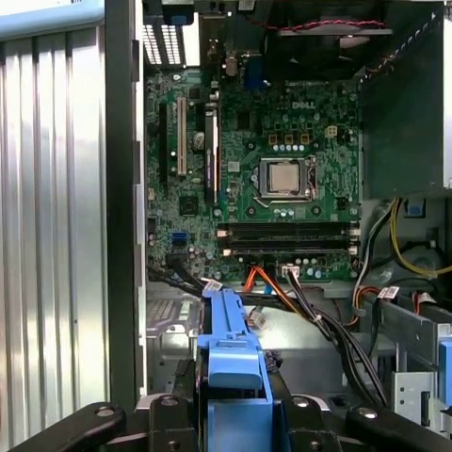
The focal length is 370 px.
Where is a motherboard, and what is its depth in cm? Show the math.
Pixel: (254, 169)
Opposite edges: (251, 264), (253, 89)
Size in the image = √((253 − 251)² + (264 − 89)²) = 175 px
Actual size ≈ 20.0 cm
Distance from the camera = focal length × actual size / size in the image = 370 × 20.0 / 175 = 42.3 cm
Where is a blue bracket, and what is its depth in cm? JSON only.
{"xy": [239, 423], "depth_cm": 11.8}
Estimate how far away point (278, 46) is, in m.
0.304
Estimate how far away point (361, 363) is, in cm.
37.4
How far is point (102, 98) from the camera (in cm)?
44.2
